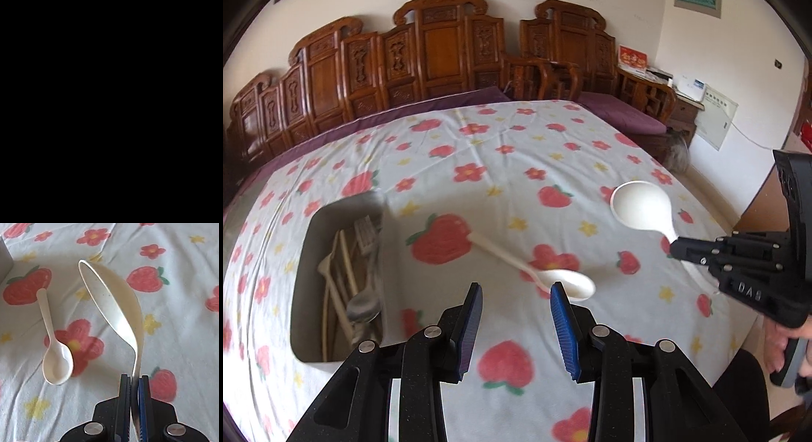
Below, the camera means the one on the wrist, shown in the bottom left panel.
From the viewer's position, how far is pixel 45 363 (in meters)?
0.240

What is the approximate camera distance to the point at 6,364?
0.250 m

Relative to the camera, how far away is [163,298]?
0.264 meters

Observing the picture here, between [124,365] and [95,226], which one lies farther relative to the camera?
[95,226]

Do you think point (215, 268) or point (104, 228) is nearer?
point (215, 268)

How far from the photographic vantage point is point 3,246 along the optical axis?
0.334 m

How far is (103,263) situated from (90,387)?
182 millimetres

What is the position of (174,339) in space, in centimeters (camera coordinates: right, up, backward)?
(6.5, -0.7, -23.0)

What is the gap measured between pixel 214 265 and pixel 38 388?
264 millimetres

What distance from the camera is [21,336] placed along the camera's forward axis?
0.886 feet

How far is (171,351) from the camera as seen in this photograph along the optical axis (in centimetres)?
22.3

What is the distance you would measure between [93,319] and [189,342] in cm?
10.8

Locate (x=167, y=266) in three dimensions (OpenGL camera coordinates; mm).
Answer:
(75, 87, -295)

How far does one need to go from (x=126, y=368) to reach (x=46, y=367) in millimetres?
83

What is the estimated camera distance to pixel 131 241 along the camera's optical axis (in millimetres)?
346

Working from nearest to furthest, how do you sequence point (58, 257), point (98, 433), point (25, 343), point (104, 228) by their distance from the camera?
point (98, 433), point (25, 343), point (58, 257), point (104, 228)

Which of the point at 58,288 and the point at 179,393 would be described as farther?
the point at 58,288

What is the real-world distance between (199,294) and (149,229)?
0.549ft

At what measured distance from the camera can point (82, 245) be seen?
36.3 centimetres

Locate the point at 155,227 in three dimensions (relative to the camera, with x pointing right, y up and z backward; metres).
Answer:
(0.074, 0.177, -0.361)

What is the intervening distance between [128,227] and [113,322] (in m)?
0.283

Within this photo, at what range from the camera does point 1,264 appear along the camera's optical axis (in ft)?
1.103

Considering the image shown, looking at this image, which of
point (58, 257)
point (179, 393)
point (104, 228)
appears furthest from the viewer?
point (104, 228)
